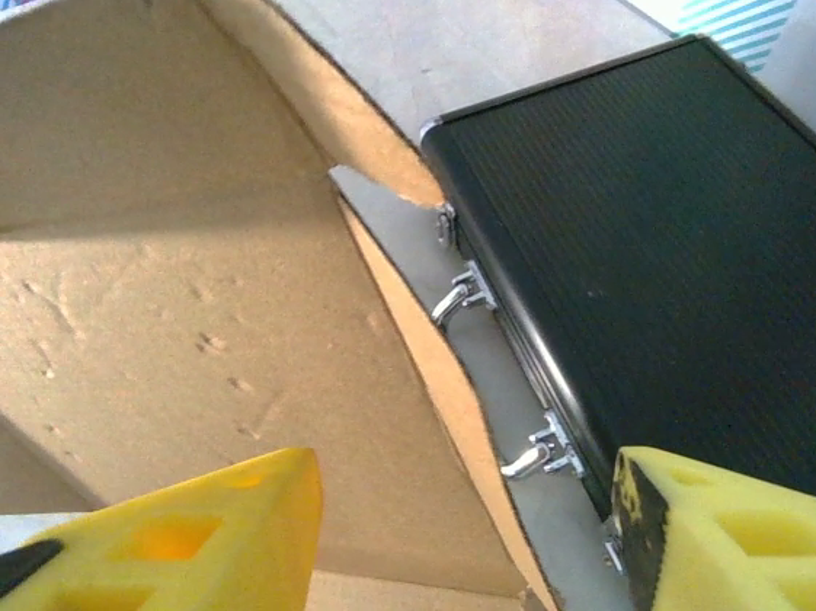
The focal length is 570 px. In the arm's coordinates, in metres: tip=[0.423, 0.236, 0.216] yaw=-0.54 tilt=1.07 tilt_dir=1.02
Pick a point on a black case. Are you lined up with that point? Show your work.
Black case: pixel (713, 294)
Spot straight below the gripper: (463, 579)
Gap right in the picture ~ 0.117 m
Gap up in the picture ~ 0.113 m
Picture right, in the arm's axes = (cos(yaw), sin(yaw)) = (cos(-0.54), sin(-0.54)) = (0.858, -0.514)
Picture up, in the arm's axes = (-sin(yaw), cos(yaw)) = (0.514, 0.858)
Move = gap right * picture right + gap up * picture up = 0.117 * (0.858, -0.514) + 0.113 * (0.514, 0.858) = (0.158, 0.037) m
Target = tip + move = (0.423, 0.236) + (0.158, 0.037) = (0.581, 0.273) m
Distance to move = sqrt(0.158**2 + 0.037**2) = 0.162 m
Lined up (within 0.02 m)? 0.162 >= 0.02, so no
